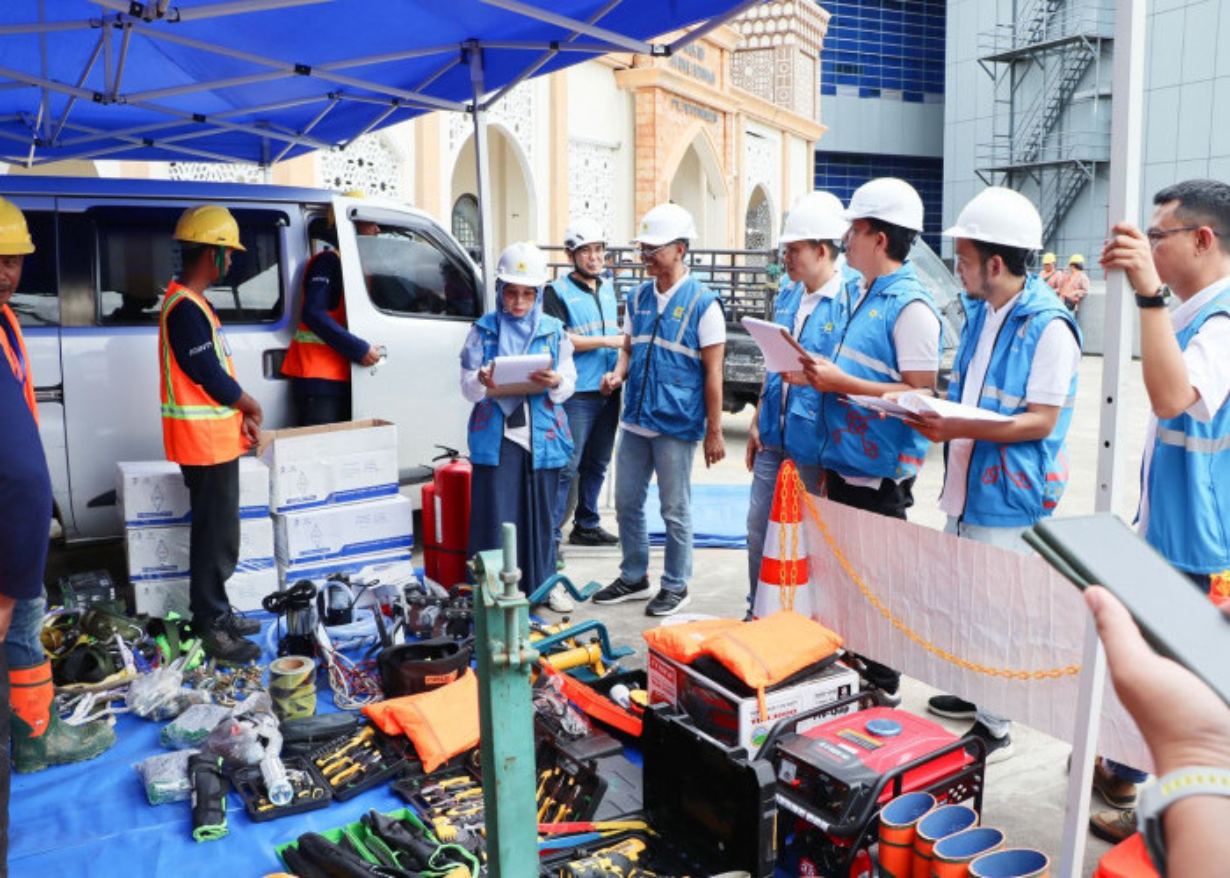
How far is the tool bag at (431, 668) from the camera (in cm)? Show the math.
Edges: (378, 672), (473, 656)
Actual span ≈ 38.3 cm
Span in the image = sqrt((473 - 378)^2 + (672 - 656)^2) = 96 px
Focal length ≈ 1010 px
Distance = focal length * actual span / span in the image = 1010 * 38.3 / 96 = 402.9 cm
